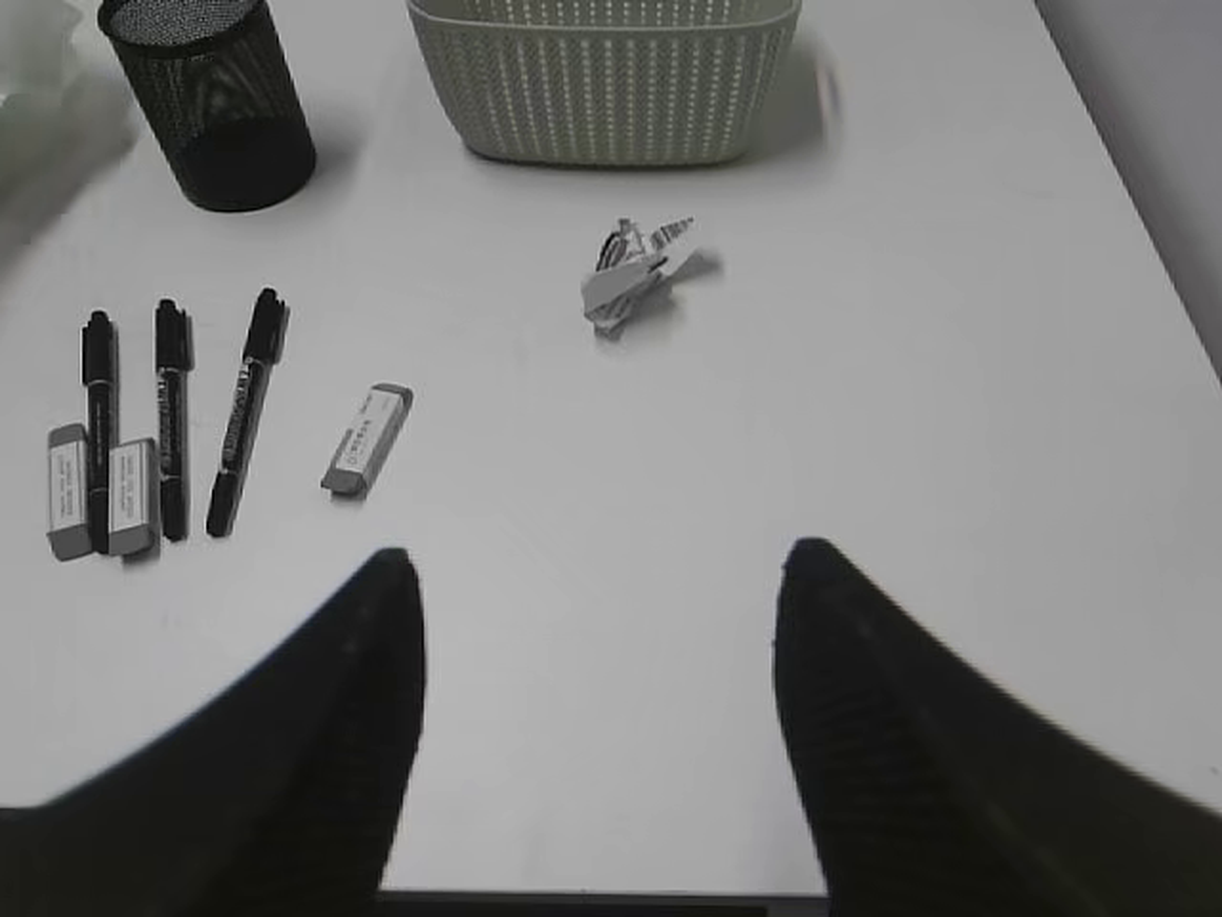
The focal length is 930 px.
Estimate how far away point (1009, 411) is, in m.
0.41
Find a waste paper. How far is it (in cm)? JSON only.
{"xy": [634, 274], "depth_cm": 43.3}
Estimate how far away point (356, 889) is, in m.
0.09
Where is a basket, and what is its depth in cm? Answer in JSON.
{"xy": [611, 79], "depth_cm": 46.7}
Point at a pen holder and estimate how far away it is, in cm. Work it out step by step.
Location: (212, 98)
Edges: (145, 117), (288, 69)
Apparent size = √((288 - 145)² + (117 - 69)²) = 151 px
Real size ≈ 7.4 cm
Distance from the camera = focal length · real size / apparent size = 930 · 7.4 / 151 = 45.6 cm
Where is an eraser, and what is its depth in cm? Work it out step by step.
Location: (367, 436)
Edges: (346, 429), (390, 451)
Apparent size = √((390 - 346)² + (451 - 429)²) = 49 px
Real size ≈ 2.1 cm
Distance from the camera = focal length · real size / apparent size = 930 · 2.1 / 49 = 39.9 cm
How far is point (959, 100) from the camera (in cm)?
54.5
